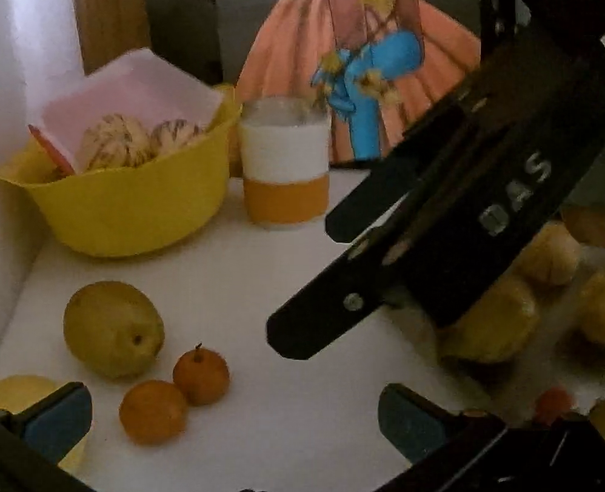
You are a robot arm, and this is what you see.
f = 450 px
Q: Nearer to camera: the surface at <402, 389>, or the surface at <113, 145>?
A: the surface at <113, 145>
B: the surface at <402, 389>
A: B
Q: Say the depth of the surface at <362, 323>.
A: 11 inches
B: 5 inches
C: 3 inches
D: 22 inches
A: A
Q: Can you see whether the surface at <182, 236> or the surface at <149, 372> is farther from the camera?
A: the surface at <149, 372>
B: the surface at <182, 236>
A: B
